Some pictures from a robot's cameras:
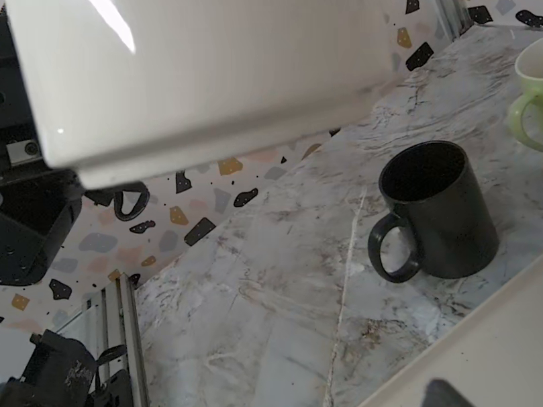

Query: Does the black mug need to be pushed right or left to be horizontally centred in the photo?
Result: left
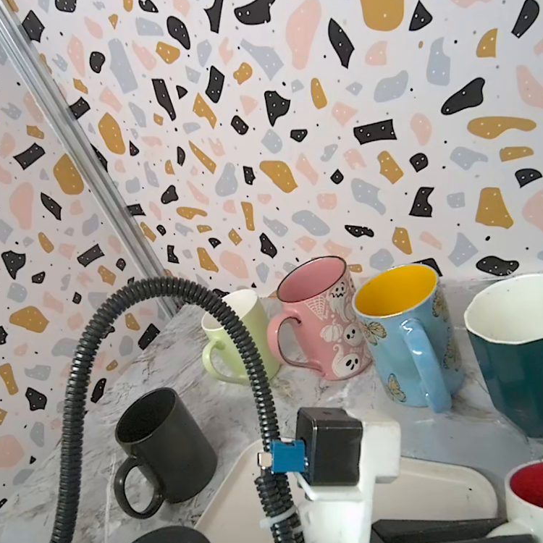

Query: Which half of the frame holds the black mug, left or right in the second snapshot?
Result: left
